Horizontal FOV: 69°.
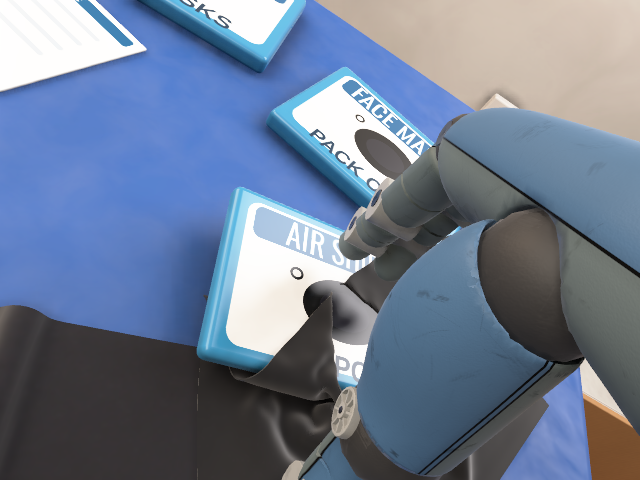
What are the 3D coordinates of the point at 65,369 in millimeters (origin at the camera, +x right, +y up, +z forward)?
(-147, -75, 269)

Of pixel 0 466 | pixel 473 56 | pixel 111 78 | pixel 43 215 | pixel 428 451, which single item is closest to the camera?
pixel 428 451

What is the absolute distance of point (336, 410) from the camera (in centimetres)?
16.1

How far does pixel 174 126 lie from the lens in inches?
16.04

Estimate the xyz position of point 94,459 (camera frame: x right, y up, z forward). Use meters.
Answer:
(-0.122, -0.119, 0.252)

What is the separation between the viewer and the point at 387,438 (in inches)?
5.39

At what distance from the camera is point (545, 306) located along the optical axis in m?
0.103

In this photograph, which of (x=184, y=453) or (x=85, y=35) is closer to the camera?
(x=184, y=453)

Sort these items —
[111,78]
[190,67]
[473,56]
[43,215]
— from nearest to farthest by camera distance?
[43,215] < [111,78] < [190,67] < [473,56]

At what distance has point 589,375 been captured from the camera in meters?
1.650

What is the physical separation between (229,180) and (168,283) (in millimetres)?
115

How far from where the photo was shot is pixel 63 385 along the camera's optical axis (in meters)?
0.264

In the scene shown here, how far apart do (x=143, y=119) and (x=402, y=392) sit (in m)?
0.349

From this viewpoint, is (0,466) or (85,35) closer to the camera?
(0,466)

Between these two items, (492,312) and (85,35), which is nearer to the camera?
(492,312)

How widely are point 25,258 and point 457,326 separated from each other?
0.924 feet

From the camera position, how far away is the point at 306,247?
35.0 centimetres

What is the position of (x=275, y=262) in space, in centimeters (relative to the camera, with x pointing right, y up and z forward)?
(-3.1, -1.6, 32.9)

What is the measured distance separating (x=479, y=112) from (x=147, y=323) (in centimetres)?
23.9

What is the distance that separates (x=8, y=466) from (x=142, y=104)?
0.287 metres

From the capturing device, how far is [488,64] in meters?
1.852

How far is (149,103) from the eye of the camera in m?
0.408

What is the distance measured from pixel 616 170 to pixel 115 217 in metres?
0.316
